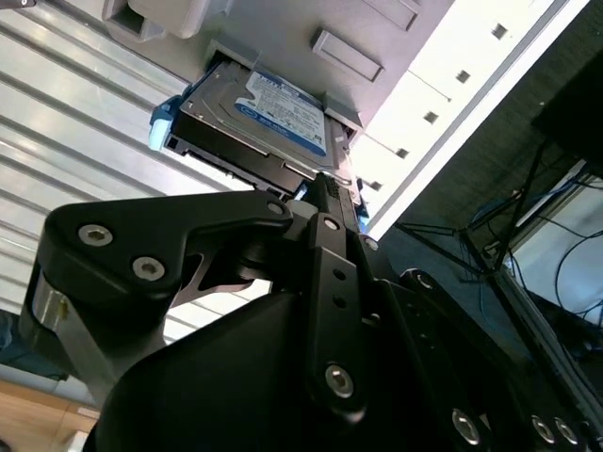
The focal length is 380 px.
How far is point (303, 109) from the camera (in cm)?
26.0
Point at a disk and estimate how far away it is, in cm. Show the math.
Pixel: (273, 119)
Edges: (188, 97), (351, 166)
Apparent size = √((351 - 188)² + (166 - 97)²) = 177 px
Real size ≈ 9.8 cm
Distance = focal length × real size / apparent size = 380 × 9.8 / 177 = 21.0 cm
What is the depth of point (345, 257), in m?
0.112
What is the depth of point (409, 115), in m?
0.324
